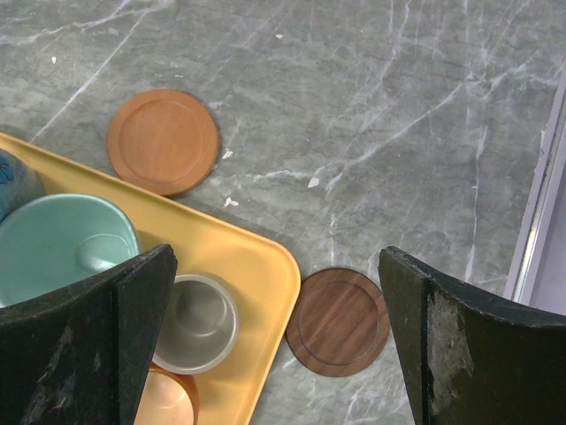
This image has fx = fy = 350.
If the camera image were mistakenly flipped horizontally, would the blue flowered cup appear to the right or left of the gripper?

right

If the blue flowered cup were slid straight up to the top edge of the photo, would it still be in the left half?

yes

